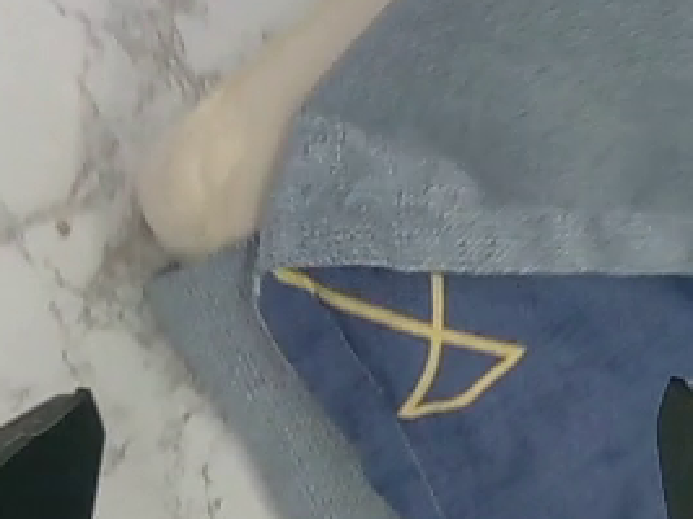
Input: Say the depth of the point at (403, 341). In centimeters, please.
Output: 32.9
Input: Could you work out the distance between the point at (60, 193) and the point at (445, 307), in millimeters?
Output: 144
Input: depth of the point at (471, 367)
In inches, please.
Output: 13.2
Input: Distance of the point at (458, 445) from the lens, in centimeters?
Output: 33.6
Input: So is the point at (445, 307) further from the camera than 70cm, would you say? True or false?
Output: false
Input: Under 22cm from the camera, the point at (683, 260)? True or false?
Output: false
